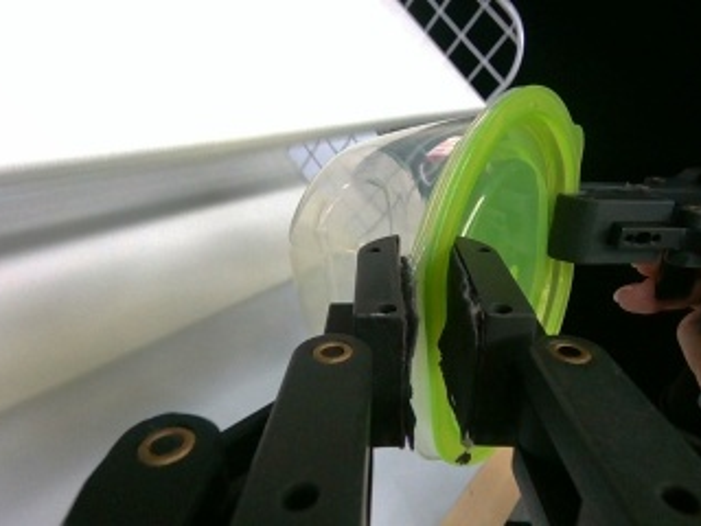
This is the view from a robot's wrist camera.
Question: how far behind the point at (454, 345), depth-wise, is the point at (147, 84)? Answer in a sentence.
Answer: The depth of the point at (147, 84) minus the depth of the point at (454, 345) comes out to 8.3 centimetres.

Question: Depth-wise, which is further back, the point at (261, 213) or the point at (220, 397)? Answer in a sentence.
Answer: In terms of distance to the camera, between the point at (261, 213) and the point at (220, 397) the larger belongs to the point at (261, 213).

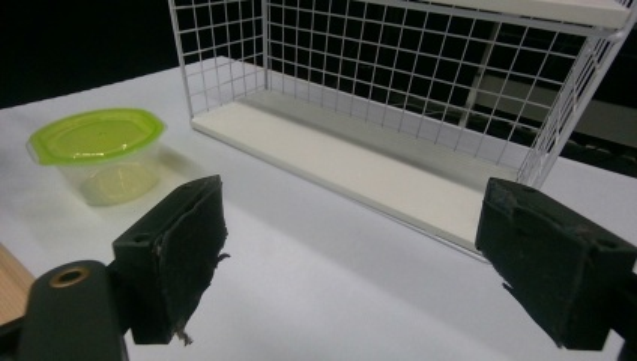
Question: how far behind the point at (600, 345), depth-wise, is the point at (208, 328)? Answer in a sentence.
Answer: The depth of the point at (208, 328) minus the depth of the point at (600, 345) comes out to 15.6 centimetres.

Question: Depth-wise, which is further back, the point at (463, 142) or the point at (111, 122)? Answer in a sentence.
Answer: In terms of distance to the camera, between the point at (463, 142) and the point at (111, 122) the larger belongs to the point at (463, 142).

